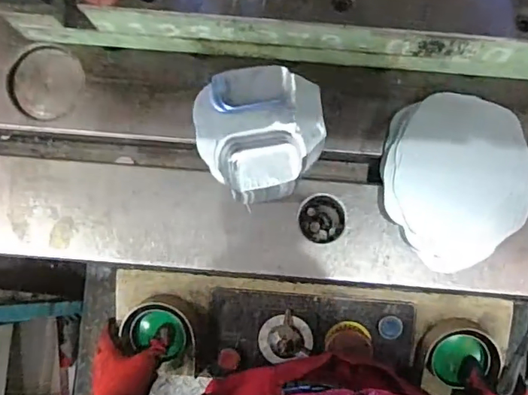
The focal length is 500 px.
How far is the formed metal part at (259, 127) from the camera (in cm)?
46.6
